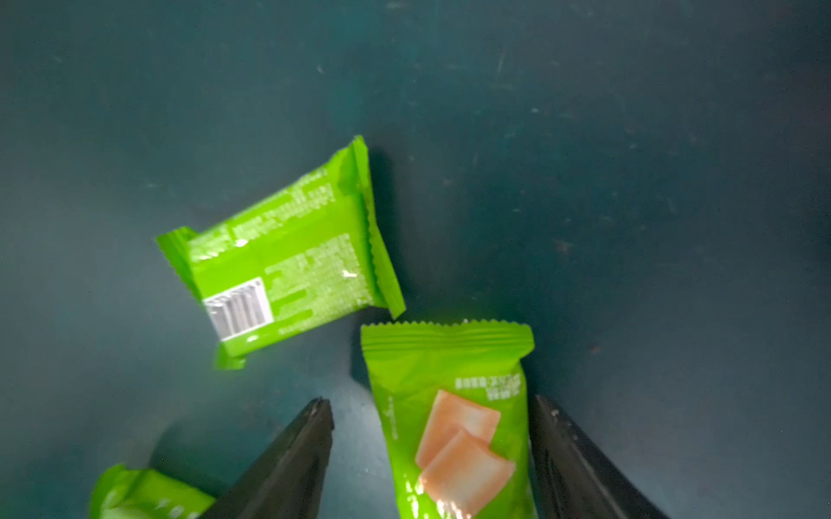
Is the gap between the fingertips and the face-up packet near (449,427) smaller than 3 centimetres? yes
